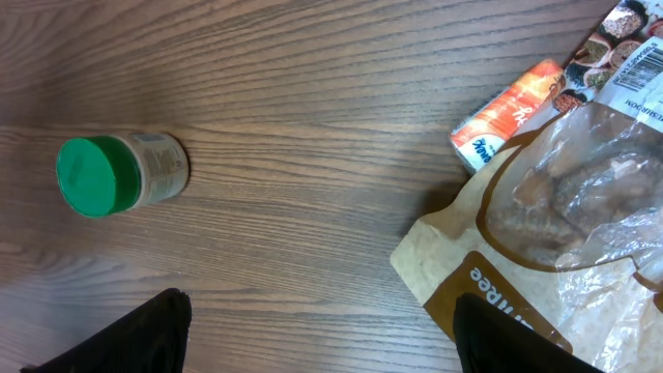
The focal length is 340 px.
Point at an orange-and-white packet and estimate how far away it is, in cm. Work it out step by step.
Location: (484, 131)
Edge pixels: (495, 97), (520, 125)
Size in pixels = √((520 - 495)² + (125 - 97)²) = 38 px
Real size ≈ 2.4 cm
Depth = focal length · real size / size in pixels = 340 · 2.4 / 38 = 21.5 cm
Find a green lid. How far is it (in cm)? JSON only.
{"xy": [97, 166], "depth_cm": 26.0}
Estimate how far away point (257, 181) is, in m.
0.31
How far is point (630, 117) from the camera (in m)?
0.17
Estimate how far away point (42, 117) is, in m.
0.39
